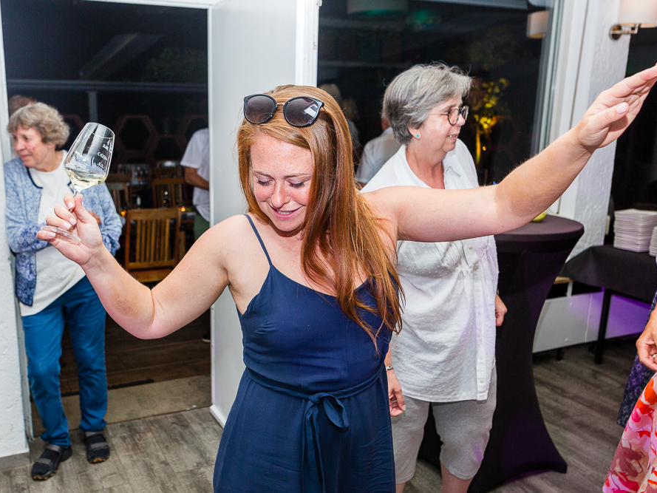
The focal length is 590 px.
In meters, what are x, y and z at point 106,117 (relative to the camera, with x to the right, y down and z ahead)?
(-3.85, -2.25, 10.28)

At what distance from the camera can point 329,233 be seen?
119 cm

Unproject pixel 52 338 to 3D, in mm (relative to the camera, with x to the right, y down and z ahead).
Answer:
(-1174, 394, 2519)

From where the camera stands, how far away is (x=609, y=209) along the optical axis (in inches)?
164

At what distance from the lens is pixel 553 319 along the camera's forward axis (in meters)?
3.88

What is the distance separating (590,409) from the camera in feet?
10.6

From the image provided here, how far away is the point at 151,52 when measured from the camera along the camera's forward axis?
987cm

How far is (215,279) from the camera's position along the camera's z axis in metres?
1.17

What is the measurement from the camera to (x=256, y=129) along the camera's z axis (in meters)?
1.11

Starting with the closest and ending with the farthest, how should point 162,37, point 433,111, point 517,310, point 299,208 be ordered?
1. point 299,208
2. point 433,111
3. point 517,310
4. point 162,37

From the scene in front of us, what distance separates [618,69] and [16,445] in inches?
159

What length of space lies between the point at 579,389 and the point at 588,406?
24 cm

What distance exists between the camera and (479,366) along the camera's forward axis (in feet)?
6.15

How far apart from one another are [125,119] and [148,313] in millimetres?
9579

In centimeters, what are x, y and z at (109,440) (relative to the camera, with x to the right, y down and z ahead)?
(-104, 92, 282)

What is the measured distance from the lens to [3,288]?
2.48m

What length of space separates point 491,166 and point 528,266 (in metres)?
2.46

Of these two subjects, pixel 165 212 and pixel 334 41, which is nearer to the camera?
pixel 165 212

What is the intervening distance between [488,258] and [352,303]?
836 mm

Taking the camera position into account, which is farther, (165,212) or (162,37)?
(162,37)

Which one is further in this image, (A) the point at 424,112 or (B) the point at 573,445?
(B) the point at 573,445

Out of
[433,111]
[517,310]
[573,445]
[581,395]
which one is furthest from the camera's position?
[581,395]

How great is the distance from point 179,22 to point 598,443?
8092 millimetres
